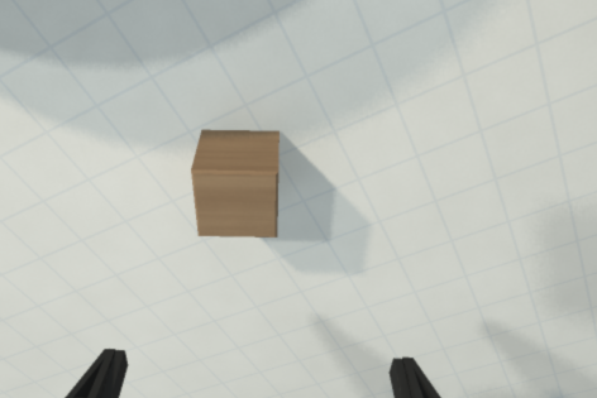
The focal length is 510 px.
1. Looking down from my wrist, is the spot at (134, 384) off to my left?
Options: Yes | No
Yes
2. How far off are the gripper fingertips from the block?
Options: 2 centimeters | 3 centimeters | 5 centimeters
5 centimeters
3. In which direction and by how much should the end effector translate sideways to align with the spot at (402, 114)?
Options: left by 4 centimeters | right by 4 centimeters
right by 4 centimeters
